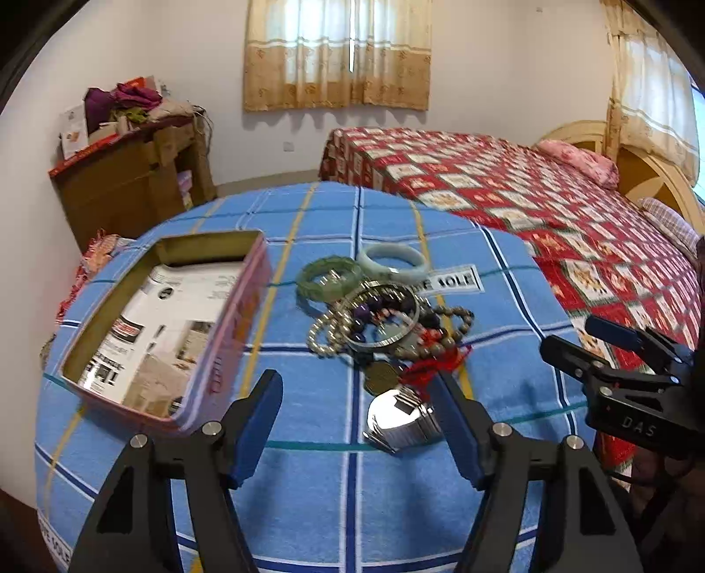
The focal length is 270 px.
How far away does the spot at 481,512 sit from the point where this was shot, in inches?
It's roughly 1.7 in from the lens.
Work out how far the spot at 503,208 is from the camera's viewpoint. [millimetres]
Its depth is about 429 mm.
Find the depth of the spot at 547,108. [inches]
Roughly 56.4 in from the viewpoint.
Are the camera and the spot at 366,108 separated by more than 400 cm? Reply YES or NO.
NO
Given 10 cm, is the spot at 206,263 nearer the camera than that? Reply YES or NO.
NO
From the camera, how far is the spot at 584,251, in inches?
The camera is 13.1 in from the spot at 584,251.
